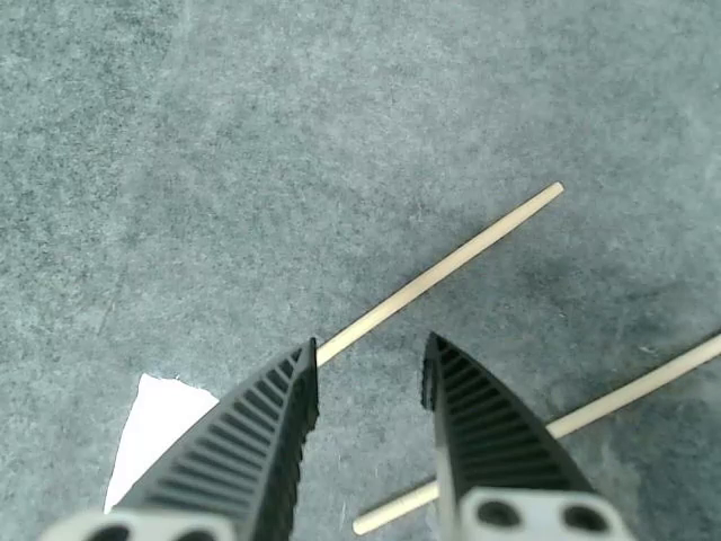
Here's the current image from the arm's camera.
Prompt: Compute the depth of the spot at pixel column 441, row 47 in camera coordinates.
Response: around 193 mm

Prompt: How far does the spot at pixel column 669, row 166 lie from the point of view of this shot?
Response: around 191 mm

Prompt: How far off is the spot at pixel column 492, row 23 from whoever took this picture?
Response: around 194 mm

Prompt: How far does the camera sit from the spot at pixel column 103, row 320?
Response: around 192 mm

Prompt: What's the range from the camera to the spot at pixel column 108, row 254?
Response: around 193 mm

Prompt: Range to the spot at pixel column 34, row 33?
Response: around 197 mm

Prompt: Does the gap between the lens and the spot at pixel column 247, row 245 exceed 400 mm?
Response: no

